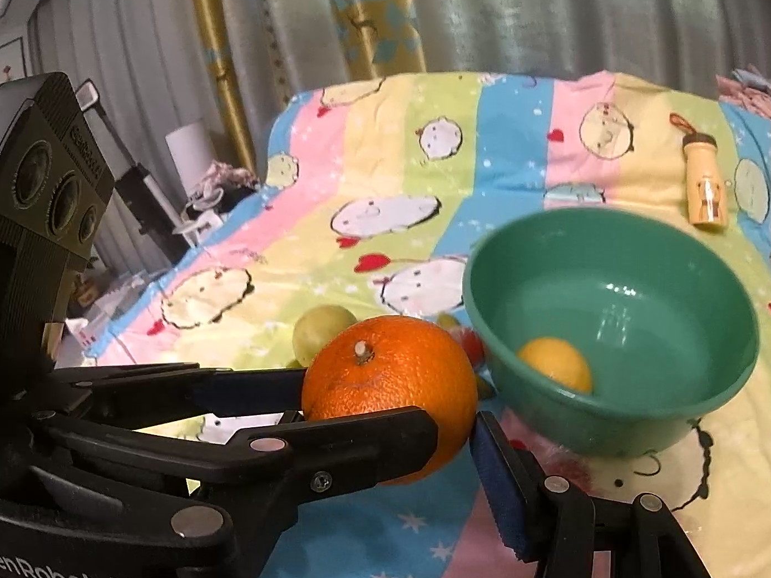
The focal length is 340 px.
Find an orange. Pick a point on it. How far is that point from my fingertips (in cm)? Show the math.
Where the fingertips would meet: pixel (390, 422), depth ≈ 12.9 cm
Orange: pixel (385, 363), depth ≈ 10.5 cm
Ahead = object depth - fingertip depth = 10.5 - 12.9 = -2.4 cm
Right of the fingertips ≈ -0.2 cm
Down from the fingertips ≈ -2.6 cm
Total distance = sqrt(ahead^2 + right^2 + down^2) = sqrt((-2.4)^2 + (-0.2)^2 + (-2.6)^2) = 3.5 cm
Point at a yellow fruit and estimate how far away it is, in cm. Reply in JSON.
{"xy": [555, 358], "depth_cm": 17.9}
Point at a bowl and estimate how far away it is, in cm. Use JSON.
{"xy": [663, 322], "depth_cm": 21.7}
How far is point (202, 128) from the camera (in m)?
0.94
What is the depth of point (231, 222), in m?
0.58
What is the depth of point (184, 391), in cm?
11.2
